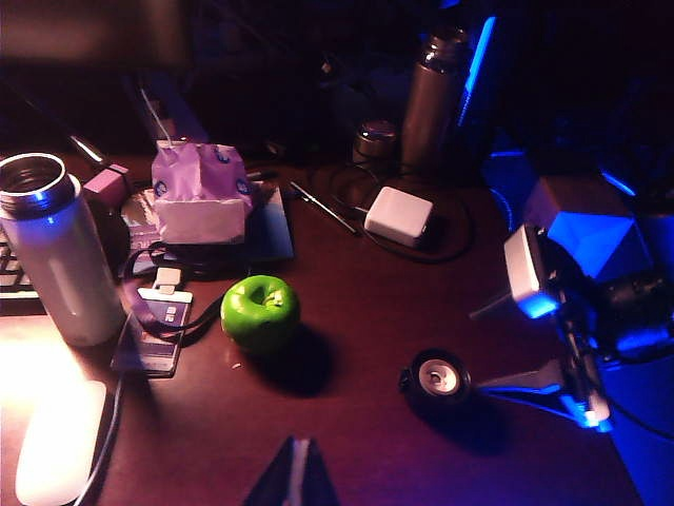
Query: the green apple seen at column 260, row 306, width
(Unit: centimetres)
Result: roughly 8 cm
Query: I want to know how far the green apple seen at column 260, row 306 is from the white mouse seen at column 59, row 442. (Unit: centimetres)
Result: roughly 21 cm
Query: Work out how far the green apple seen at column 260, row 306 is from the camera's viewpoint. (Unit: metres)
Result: roughly 0.48 m
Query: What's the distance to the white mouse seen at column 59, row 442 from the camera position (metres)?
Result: roughly 0.42 m
